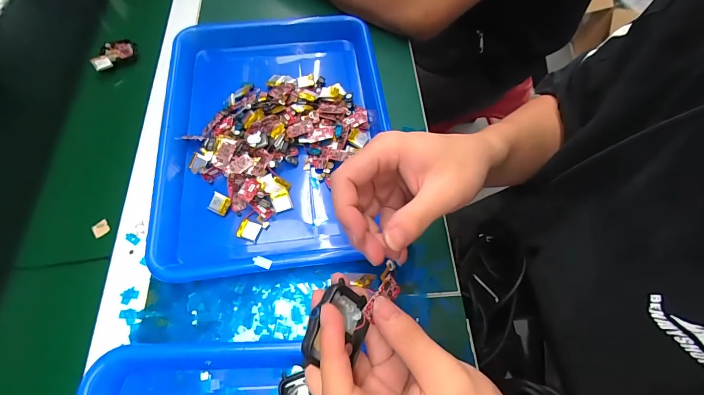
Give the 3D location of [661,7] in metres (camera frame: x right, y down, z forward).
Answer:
(0.230, -0.142, 0.251)

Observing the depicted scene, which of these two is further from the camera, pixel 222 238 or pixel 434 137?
pixel 222 238

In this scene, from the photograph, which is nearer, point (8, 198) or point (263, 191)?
point (263, 191)

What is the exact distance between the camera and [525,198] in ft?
1.198

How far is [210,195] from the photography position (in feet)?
1.186

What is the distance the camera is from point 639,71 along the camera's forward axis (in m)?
0.248

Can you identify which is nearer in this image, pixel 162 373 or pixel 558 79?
pixel 162 373

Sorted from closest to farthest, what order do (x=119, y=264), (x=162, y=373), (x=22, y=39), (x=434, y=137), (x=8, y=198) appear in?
1. (x=434, y=137)
2. (x=162, y=373)
3. (x=119, y=264)
4. (x=8, y=198)
5. (x=22, y=39)

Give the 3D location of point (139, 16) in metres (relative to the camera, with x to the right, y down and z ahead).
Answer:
(-0.666, -0.570, 1.060)

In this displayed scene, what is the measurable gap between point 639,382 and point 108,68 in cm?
62.4

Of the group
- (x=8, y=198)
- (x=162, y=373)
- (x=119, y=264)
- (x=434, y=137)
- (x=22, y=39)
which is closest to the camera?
(x=434, y=137)

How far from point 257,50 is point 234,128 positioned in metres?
0.154

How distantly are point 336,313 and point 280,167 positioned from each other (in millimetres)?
231

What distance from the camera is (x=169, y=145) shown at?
1.204 feet

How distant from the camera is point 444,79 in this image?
2.210ft

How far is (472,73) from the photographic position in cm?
65.6

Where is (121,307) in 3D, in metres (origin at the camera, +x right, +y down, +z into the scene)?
(-0.214, 0.103, 0.315)

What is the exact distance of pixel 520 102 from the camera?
0.849 metres

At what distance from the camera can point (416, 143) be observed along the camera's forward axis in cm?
23.1

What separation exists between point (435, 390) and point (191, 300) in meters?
0.240

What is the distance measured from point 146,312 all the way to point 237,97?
0.252 m

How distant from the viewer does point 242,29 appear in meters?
0.440

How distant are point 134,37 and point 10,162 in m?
0.558
